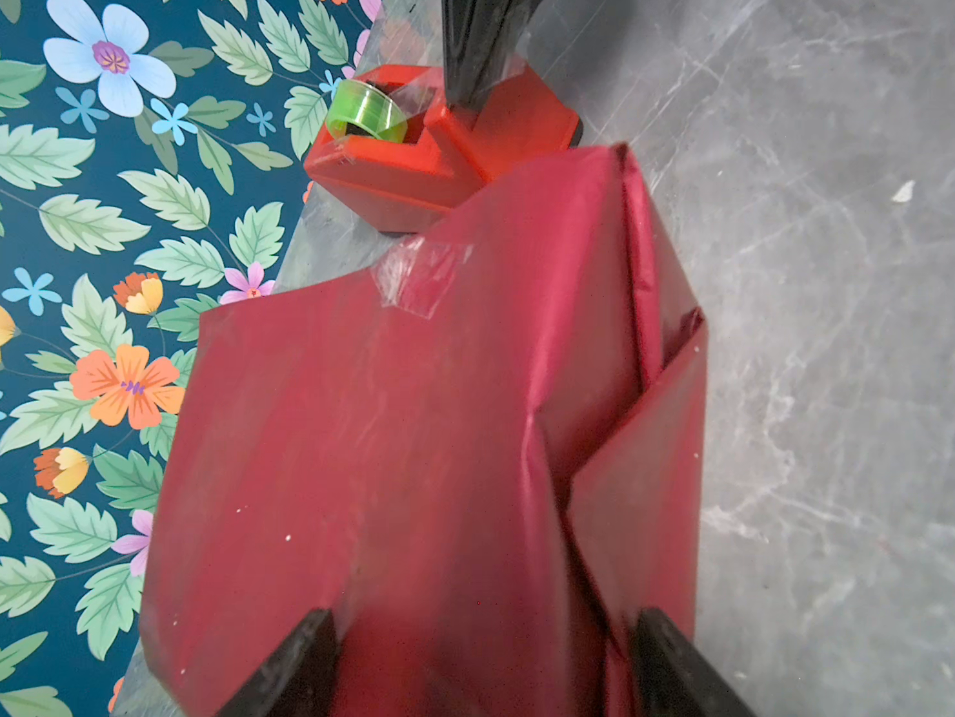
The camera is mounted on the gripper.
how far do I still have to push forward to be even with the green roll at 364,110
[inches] 7.4
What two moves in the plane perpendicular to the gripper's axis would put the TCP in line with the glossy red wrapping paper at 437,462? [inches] left: 0.4, up: 1.5
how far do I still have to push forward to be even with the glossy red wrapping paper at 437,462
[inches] 0.3
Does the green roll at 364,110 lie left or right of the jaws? left
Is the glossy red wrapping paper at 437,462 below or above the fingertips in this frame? above
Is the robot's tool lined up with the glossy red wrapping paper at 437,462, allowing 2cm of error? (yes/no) no
